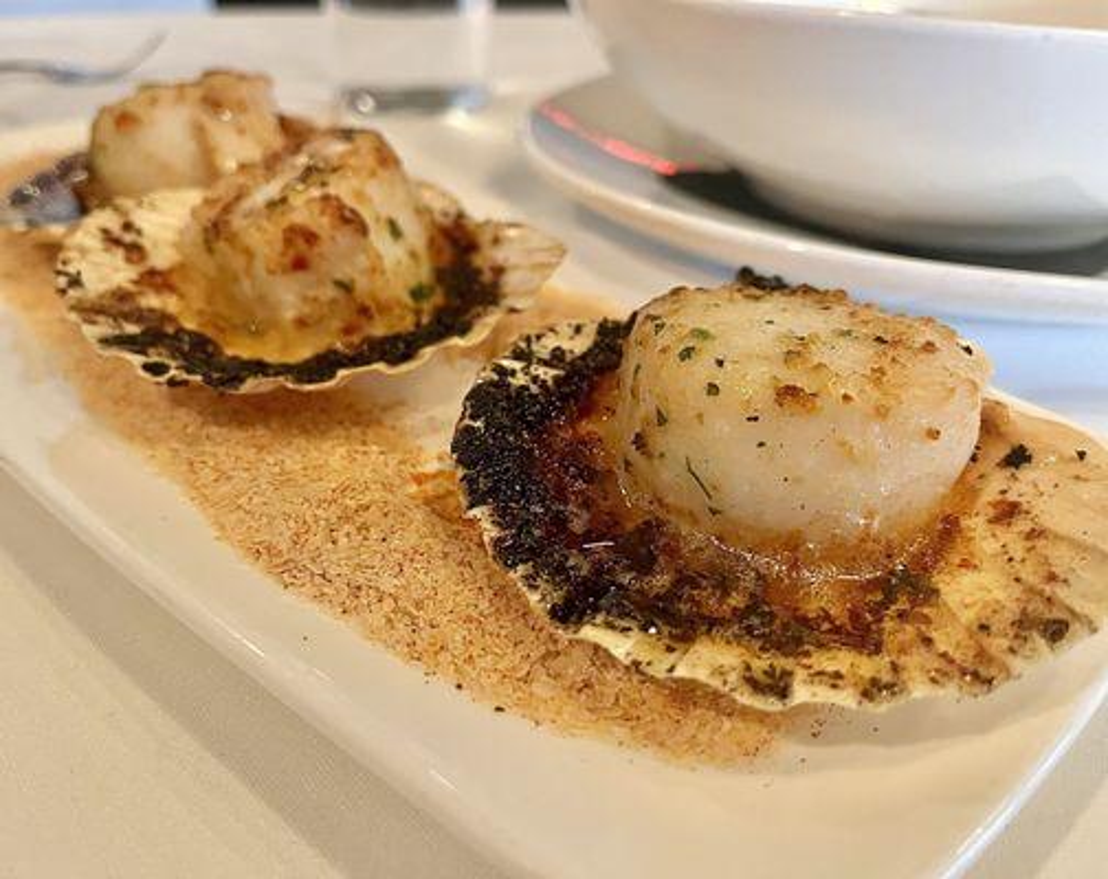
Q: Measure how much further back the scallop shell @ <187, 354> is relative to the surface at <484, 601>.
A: Approximately 4.8 cm.
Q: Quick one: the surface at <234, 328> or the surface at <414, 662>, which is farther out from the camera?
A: The surface at <234, 328>.
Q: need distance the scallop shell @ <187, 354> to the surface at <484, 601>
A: Approximately 8.6 cm.
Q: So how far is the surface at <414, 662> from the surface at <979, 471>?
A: Approximately 9.9 cm.
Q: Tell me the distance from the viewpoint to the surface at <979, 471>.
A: Approximately 29.7 cm.
